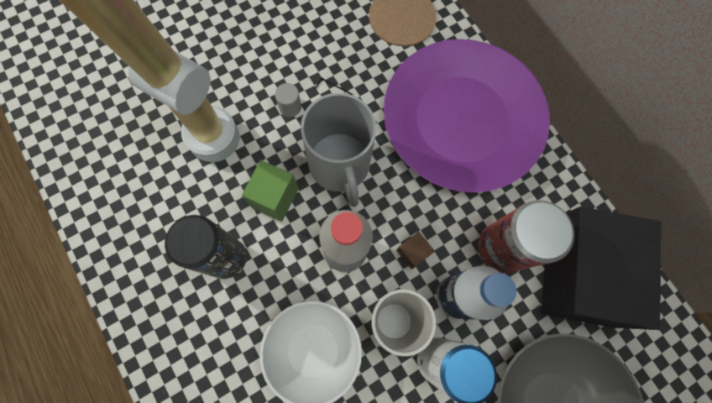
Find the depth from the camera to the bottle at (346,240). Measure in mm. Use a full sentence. Seen from the camera, the bottle at (346,240) lies at a depth of 408 millimeters.
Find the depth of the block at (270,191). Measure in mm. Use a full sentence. Seen from the camera, the block at (270,191) lies at a depth of 507 millimeters.
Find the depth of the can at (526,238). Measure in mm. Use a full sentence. Seen from the camera, the can at (526,238) lies at a depth of 443 millimeters.
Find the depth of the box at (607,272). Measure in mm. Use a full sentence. Seen from the camera, the box at (607,272) lies at a depth of 477 millimeters.
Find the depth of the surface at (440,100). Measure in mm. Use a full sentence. Seen from the camera, the surface at (440,100) lies at a depth of 610 millimeters.
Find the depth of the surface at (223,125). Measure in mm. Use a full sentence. Seen from the camera, the surface at (223,125) lies at a depth of 558 millimeters.
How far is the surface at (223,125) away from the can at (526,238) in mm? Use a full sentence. The distance of the surface at (223,125) from the can at (526,238) is about 386 millimeters.
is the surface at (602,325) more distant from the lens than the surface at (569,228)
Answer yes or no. yes
